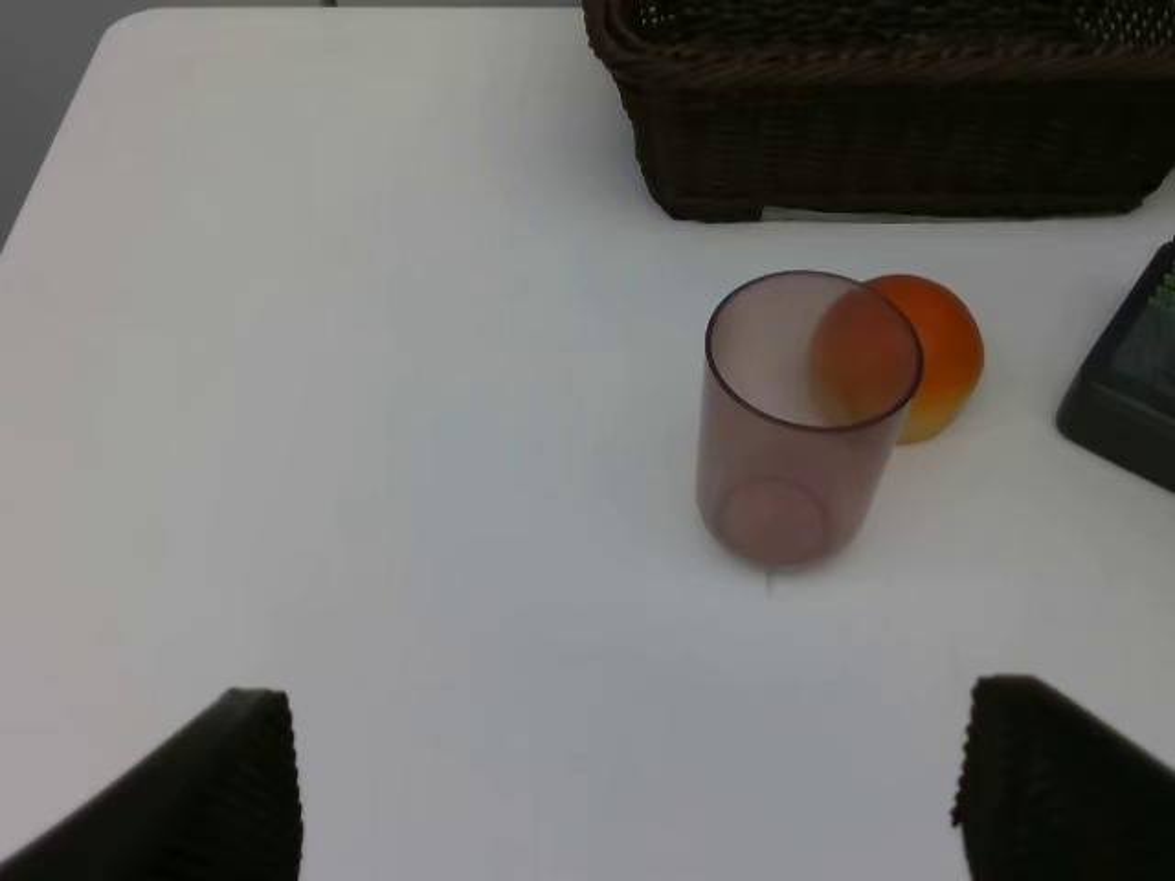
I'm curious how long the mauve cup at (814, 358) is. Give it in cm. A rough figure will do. 11 cm
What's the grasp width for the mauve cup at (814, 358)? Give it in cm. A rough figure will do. 6 cm
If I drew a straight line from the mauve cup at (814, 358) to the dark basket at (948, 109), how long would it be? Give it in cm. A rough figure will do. 14 cm
